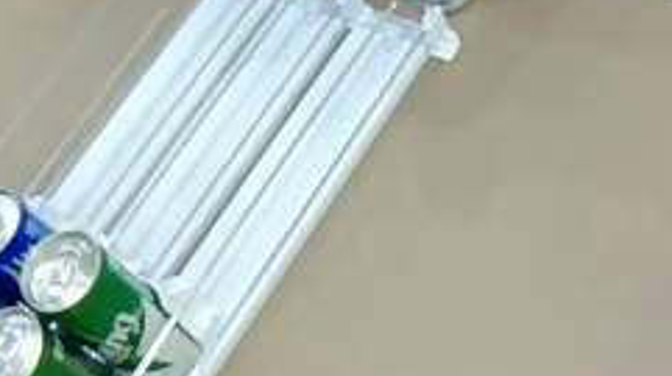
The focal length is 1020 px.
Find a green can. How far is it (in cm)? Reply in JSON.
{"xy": [71, 279], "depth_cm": 54.3}
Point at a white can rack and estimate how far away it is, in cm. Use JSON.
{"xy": [252, 79], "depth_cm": 75.9}
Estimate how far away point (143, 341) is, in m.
0.593
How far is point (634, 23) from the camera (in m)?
0.673
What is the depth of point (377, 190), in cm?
67.6
